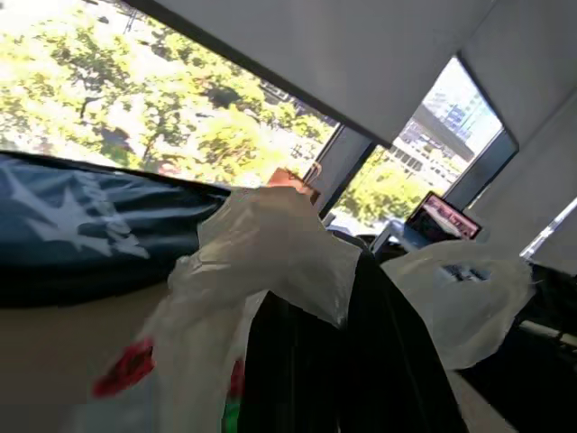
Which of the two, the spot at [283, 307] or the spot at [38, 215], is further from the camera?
Depth comparison of the spot at [283, 307] and the spot at [38, 215]: the farther is the spot at [38, 215].
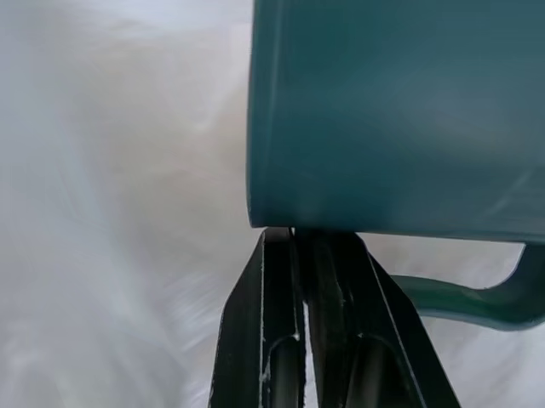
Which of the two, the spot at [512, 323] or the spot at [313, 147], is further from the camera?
Depth comparison of the spot at [512, 323] and the spot at [313, 147]: the farther is the spot at [512, 323].
